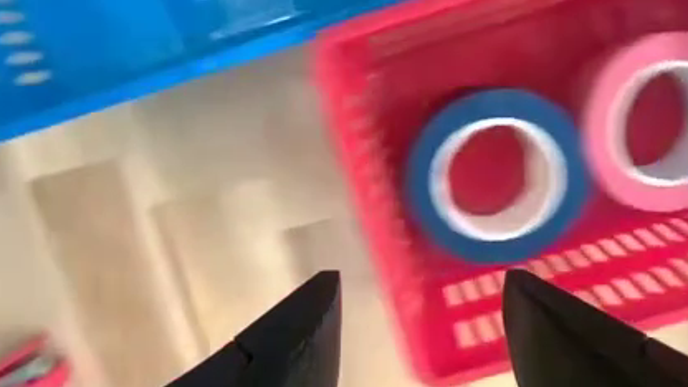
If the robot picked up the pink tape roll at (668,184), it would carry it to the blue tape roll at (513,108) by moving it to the left in the frame.
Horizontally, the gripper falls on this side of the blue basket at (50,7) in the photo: right
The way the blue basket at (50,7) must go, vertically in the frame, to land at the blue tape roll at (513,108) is down.
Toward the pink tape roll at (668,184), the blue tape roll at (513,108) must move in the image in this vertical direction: down.
